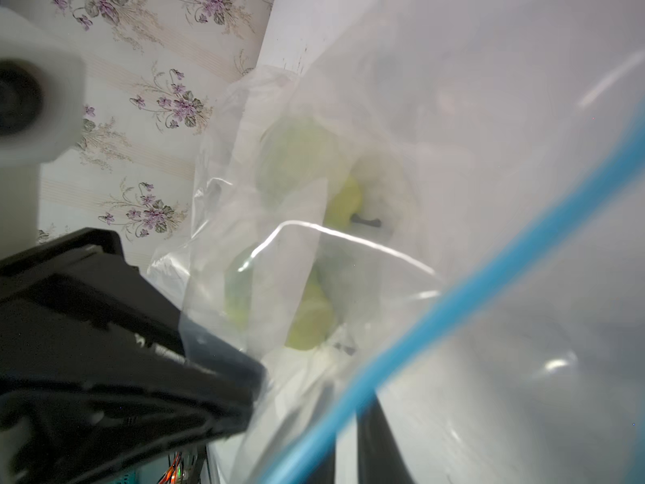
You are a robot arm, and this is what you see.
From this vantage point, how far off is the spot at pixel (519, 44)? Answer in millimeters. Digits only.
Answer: 114
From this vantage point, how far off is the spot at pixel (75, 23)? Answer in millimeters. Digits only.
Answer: 512
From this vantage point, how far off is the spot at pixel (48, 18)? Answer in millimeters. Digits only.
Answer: 498
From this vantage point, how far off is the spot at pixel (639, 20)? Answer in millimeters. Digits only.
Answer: 82
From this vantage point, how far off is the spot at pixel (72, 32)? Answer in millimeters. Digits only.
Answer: 513
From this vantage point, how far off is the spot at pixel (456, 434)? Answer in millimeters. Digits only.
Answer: 108
